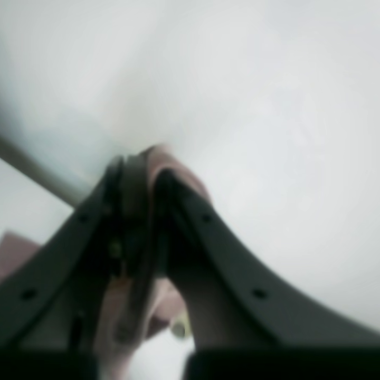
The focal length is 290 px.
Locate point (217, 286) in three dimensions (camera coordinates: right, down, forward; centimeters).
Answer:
(0.6, 2.2, 6.8)

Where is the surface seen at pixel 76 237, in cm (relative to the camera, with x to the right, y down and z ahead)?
(-3.0, 1.3, 7.3)

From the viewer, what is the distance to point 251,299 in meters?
0.060

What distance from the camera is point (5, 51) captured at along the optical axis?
487 millimetres

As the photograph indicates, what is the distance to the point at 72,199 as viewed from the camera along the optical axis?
663 mm

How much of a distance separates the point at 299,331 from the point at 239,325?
0.039ft

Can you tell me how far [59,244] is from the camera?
7.1 cm

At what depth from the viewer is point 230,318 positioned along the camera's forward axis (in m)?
0.064

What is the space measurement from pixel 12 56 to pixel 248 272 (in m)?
0.604

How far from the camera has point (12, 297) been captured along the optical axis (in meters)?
0.053

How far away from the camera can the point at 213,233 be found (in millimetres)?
79

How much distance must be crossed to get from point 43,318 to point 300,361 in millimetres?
44

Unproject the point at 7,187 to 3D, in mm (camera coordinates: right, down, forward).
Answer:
(-386, -5, 563)

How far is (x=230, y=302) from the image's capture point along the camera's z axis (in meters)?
0.064

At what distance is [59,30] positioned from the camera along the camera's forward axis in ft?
1.444
